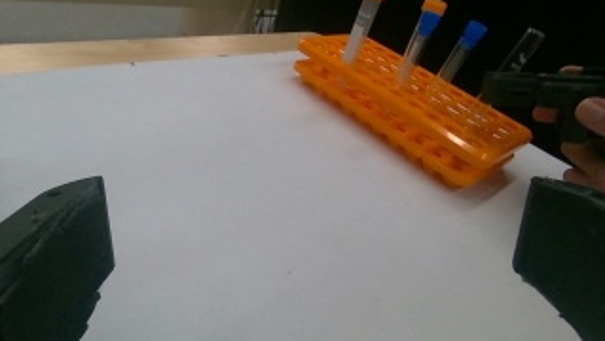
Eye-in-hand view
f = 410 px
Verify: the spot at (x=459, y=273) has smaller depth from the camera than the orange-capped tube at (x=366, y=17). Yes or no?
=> yes
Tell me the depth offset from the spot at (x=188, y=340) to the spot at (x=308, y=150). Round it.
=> approx. 18 cm
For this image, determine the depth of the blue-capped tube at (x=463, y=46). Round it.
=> approx. 38 cm
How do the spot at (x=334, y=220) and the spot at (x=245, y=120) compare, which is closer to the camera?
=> the spot at (x=334, y=220)
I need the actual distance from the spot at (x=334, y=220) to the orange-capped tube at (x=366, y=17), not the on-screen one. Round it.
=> approx. 22 cm
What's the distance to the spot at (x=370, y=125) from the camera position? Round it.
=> approx. 44 cm
